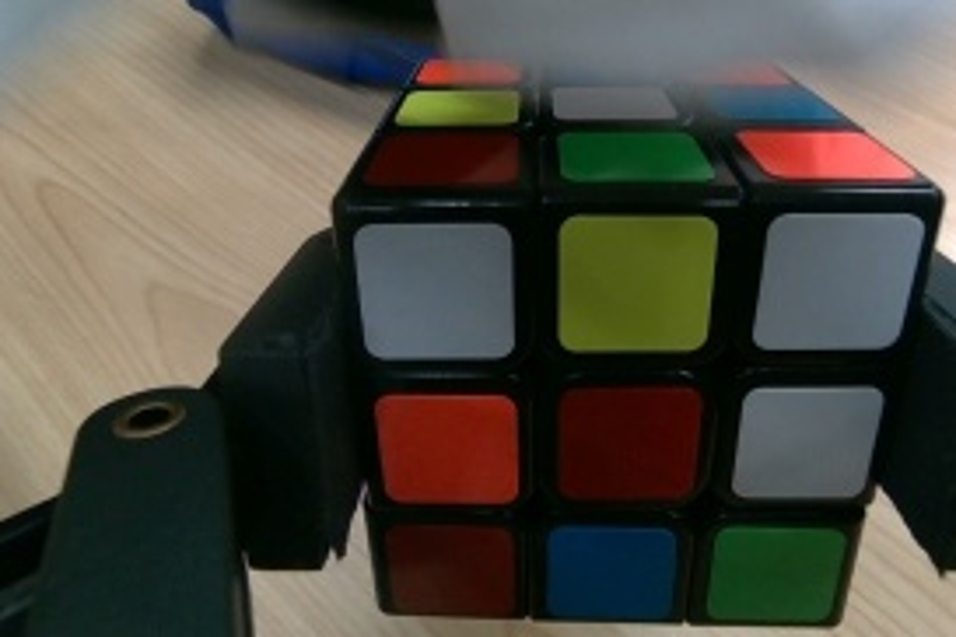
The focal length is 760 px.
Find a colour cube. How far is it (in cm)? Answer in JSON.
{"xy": [635, 250], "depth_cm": 6.9}
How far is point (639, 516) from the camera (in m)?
0.080
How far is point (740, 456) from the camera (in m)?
0.077
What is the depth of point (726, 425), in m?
0.075
